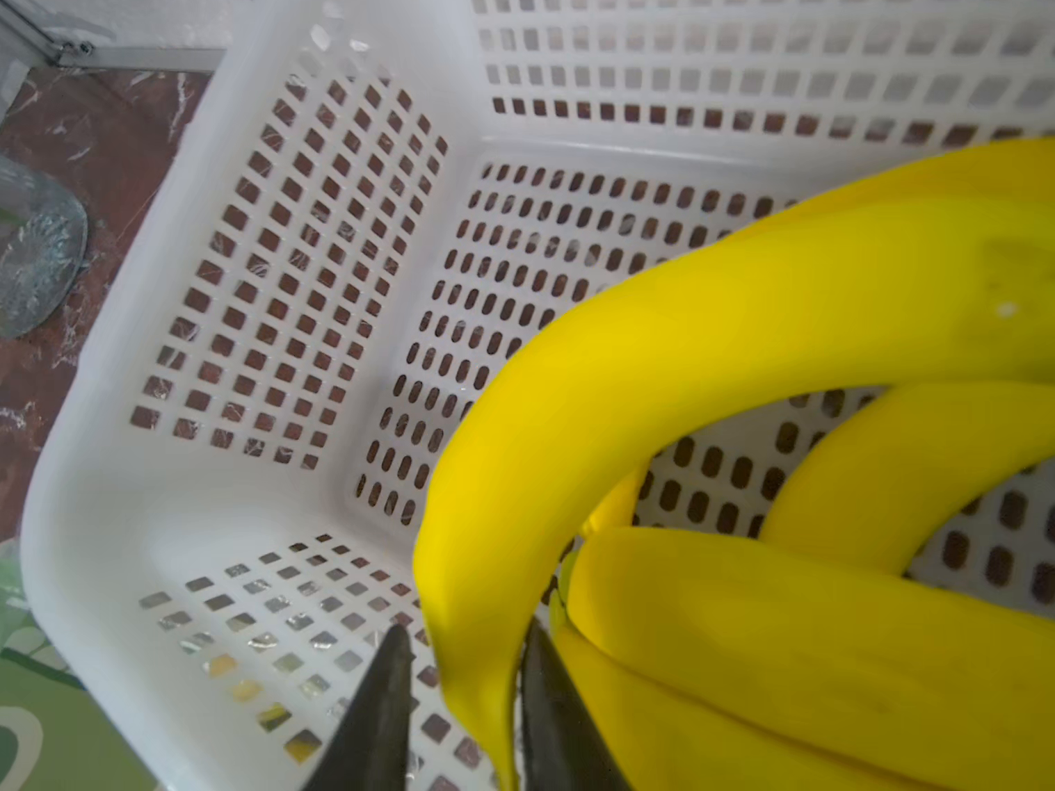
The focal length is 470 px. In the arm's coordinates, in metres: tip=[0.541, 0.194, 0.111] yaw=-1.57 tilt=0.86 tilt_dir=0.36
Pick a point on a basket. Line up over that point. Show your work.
Basket: at (471, 135)
Where the gripper would land: (465, 645)
Error right in the image ~ -0.028 m
Error up in the image ~ 0.198 m
Image right, in the arm's axes = (cos(yaw), sin(yaw)) = (cos(-1.57), sin(-1.57)) = (0.001, -1.000)
Image up, in the arm's axes = (-sin(yaw), cos(yaw)) = (1.000, 0.001)
Move = error right * image right + error up * image up = -0.028 * (0.001, -1.000) + 0.198 * (1.000, 0.001) = (0.198, 0.028) m
Goal = tip + move = (0.541, 0.194) + (0.198, 0.028) = (0.739, 0.222) m
Length of the move = sqrt(0.198**2 + 0.028**2) = 0.200 m
Lined up before the move (within 0.02 m)? 0.200 >= 0.02, so no
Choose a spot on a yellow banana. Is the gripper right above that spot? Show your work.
Yellow banana: at (906, 497)
Where the gripper would land: (465, 645)
Error right in the image ~ 0.100 m
Error up in the image ~ 0.030 m
Image right, in the arm's axes = (cos(yaw), sin(yaw)) = (cos(-1.57), sin(-1.57)) = (0.001, -1.000)
Image up, in the arm's axes = (-sin(yaw), cos(yaw)) = (1.000, 0.001)
Move = error right * image right + error up * image up = 0.100 * (0.001, -1.000) + 0.030 * (1.000, 0.001) = (0.030, -0.100) m
Goal = tip + move = (0.541, 0.194) + (0.030, -0.100) = (0.571, 0.094) m
Length of the move = sqrt(0.030**2 + (-0.100)**2) = 0.104 m
Lined up (within 0.02 m)? 0.104 >= 0.02, so no
